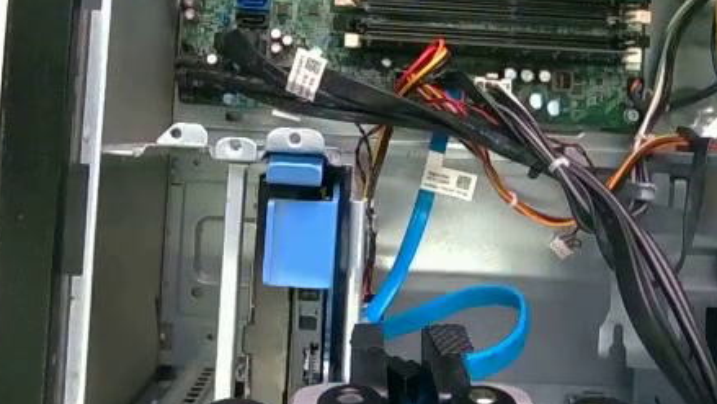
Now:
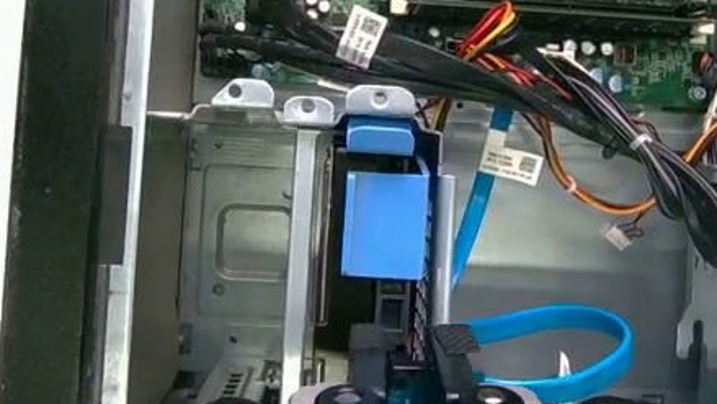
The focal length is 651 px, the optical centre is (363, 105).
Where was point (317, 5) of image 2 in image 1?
[281, 39]
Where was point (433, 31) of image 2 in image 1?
[385, 62]
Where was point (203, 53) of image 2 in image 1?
[179, 83]
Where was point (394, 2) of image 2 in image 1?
[348, 36]
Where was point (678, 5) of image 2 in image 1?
[612, 35]
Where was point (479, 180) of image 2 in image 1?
[420, 196]
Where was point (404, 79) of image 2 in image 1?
[346, 110]
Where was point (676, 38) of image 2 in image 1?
[612, 65]
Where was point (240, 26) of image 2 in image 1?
[212, 58]
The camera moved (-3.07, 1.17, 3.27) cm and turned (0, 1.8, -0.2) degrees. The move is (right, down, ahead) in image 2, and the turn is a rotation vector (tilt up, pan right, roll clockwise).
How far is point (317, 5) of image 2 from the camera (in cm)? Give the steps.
Match in image 1: (281, 39)
Lens distortion: small
Without the rotation = (281, 39) rotated by (0, -1.8, 0.2) degrees = (260, 38)
Disparity in x = 260 − 317 = -57 px
Pixels from centre = 260 − 363 = -103 px
Depth = (focal length × move right − pixels from centre × move ahead) / disparity = (651 × (-3.07) − (-103) × 3.27) / (-57) = (-1998.57 − (-336.81)) / (-57) = -1661.76 / (-57) = 29.2 cm
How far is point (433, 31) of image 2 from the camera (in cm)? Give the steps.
Match in image 1: (385, 62)
Lens distortion: small
Without the rotation = (385, 62) rotated by (0, -1.8, 0.2) degrees = (365, 62)
Disparity in x = 365 − 433 = -68 px
Pixels from centre = 365 − 363 = 2 px
Depth = (focal length × move right − pixels from centre × move ahead) / disparity = (651 × (-3.07) − 2 × 3.27) / (-68) = (-1998.57 − 6.54) / (-68) = -2005.11 / (-68) = 29.5 cm
